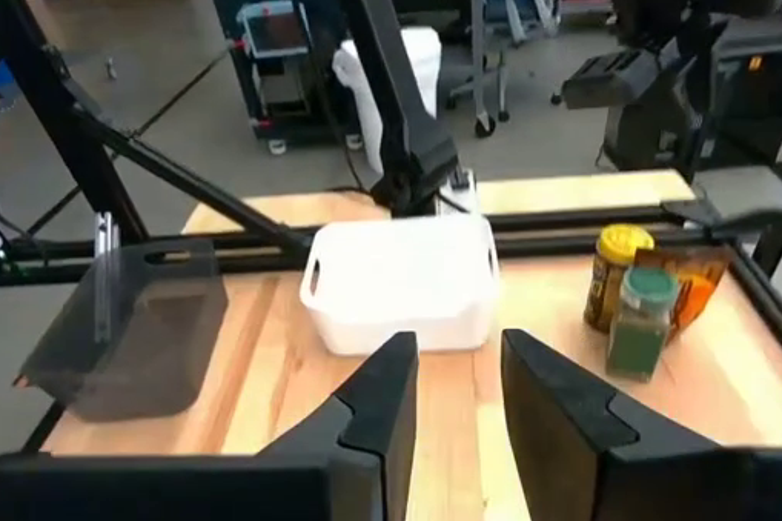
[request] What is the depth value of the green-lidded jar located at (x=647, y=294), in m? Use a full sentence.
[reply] The camera sees the green-lidded jar located at (x=647, y=294) at a depth of 0.409m.
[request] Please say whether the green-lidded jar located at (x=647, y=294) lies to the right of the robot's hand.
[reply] yes
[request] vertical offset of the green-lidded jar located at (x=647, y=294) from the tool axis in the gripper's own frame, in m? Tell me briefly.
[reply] It's 0.113m down in the gripper's frame.
